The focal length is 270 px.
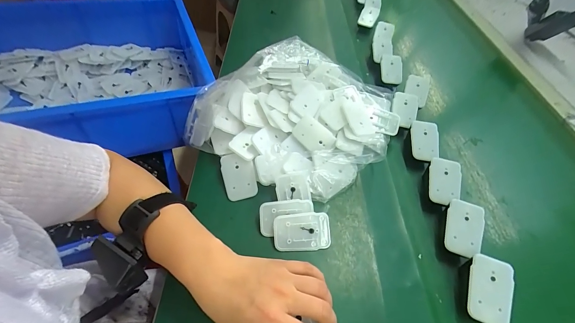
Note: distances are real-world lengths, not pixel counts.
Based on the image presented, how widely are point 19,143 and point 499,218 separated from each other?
551mm

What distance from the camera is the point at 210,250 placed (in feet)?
0.854

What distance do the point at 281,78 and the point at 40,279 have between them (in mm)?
408

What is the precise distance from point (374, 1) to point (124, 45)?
0.613m

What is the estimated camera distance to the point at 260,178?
0.363m

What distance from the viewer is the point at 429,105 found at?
0.521m

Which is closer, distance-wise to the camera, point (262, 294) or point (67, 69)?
point (262, 294)

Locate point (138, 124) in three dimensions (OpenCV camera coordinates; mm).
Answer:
(-265, -65, 475)

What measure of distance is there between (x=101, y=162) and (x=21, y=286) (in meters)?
0.135

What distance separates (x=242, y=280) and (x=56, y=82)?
2.054 ft

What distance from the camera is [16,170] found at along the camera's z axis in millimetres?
209

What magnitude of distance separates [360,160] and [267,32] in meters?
0.537

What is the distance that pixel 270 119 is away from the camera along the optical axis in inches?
16.02

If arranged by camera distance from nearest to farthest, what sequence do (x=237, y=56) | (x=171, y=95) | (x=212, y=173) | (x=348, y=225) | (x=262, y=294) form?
(x=262, y=294) < (x=348, y=225) < (x=212, y=173) < (x=171, y=95) < (x=237, y=56)

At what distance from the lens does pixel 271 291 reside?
0.798 ft

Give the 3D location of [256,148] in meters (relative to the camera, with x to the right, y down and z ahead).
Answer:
(-0.045, -0.019, 0.385)

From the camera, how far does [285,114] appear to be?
0.415 meters

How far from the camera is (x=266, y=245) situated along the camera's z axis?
33.7cm

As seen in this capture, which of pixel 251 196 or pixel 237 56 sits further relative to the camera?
pixel 237 56

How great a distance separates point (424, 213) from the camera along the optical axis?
0.382m

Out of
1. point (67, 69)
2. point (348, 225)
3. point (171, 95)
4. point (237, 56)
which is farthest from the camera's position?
point (237, 56)

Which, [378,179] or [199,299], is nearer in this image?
[199,299]

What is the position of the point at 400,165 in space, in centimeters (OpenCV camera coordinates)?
(17.8, 0.7, 42.2)
